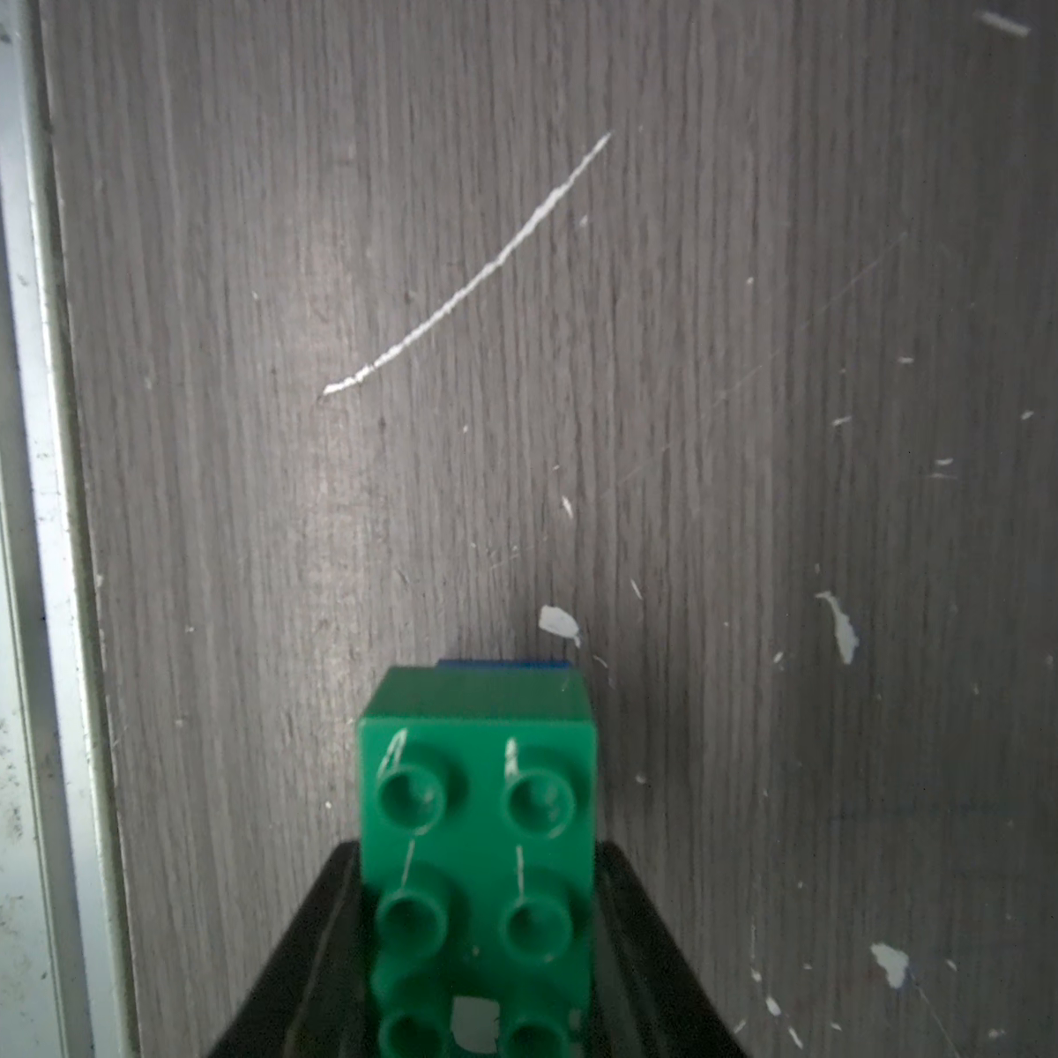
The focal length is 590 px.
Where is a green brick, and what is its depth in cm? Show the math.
Position in the image: (475, 740)
Opposite edges: (361, 862), (592, 862)
Span in pixels = 592 - 361 = 231 px
True span ≈ 3.0 cm
Distance = focal length * true span / span in pixels = 590 * 3.0 / 231 = 7.7 cm
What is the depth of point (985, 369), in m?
0.119
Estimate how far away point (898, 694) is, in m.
0.128
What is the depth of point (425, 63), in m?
0.126
